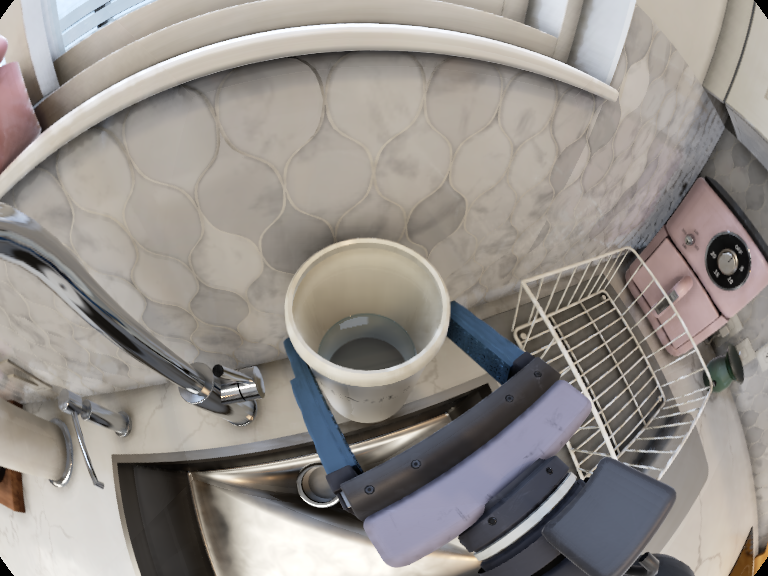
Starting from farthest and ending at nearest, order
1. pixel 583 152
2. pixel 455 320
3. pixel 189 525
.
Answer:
pixel 189 525 → pixel 583 152 → pixel 455 320

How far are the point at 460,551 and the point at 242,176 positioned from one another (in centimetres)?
69.0

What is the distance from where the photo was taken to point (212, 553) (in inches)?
12.78

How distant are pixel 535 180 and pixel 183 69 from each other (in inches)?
11.90

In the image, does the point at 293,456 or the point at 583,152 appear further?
the point at 293,456

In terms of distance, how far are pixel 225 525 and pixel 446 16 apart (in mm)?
837

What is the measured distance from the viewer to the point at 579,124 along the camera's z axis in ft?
0.647

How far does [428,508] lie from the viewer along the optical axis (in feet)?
0.299

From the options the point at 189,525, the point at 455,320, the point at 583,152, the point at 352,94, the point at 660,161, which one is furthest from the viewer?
the point at 189,525

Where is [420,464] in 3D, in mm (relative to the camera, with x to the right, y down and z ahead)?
(16, 80, 110)

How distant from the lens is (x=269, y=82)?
11.7 centimetres

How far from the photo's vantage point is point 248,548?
1.155 feet

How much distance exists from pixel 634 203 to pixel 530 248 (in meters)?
0.282

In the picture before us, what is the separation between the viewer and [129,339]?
13.5 cm

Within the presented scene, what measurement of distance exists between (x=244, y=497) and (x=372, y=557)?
11.23 inches

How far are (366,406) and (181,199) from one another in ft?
0.690

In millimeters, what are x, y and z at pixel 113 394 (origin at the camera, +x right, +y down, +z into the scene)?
(-467, 184, 303)

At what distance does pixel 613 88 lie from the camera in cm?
15.2

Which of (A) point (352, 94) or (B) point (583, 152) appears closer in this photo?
(A) point (352, 94)

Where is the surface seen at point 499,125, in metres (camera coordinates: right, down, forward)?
(0.091, -0.129, 0.185)

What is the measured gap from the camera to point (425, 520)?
8.7 centimetres

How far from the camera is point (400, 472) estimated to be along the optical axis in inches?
4.25

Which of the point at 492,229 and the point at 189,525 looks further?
the point at 189,525
